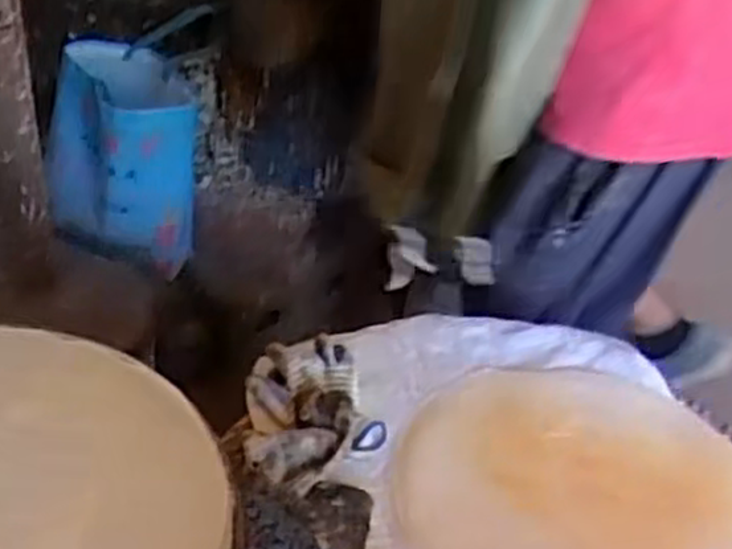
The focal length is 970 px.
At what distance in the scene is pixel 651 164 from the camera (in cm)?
124.3

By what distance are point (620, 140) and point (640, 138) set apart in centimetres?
2.3

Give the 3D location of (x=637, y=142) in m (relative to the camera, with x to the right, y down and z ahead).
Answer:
(0.320, -0.158, 1.206)

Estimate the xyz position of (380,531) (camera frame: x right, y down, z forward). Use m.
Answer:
(0.013, 0.252, 0.954)

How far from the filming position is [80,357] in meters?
0.782

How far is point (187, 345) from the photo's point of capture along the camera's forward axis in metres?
1.985

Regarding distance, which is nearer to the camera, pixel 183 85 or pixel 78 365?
pixel 78 365

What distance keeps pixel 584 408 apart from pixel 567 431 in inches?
2.06

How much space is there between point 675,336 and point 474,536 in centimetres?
100.9

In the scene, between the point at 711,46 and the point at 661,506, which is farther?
the point at 711,46

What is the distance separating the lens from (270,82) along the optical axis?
69.49 inches

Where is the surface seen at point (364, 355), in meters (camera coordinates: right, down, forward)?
(-0.003, 0.096, 1.152)

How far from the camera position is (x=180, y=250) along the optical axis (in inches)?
73.10

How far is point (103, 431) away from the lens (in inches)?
28.29

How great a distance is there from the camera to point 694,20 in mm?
1125

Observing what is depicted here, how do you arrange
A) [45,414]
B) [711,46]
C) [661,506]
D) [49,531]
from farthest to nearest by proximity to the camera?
[711,46] → [661,506] → [45,414] → [49,531]

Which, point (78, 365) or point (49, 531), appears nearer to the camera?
point (49, 531)

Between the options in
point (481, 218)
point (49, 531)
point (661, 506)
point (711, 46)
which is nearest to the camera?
point (49, 531)

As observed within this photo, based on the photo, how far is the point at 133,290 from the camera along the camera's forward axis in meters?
1.889

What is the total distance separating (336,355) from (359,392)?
65 millimetres

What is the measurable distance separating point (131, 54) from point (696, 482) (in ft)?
4.111

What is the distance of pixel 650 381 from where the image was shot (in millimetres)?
1200

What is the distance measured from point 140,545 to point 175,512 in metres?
0.038
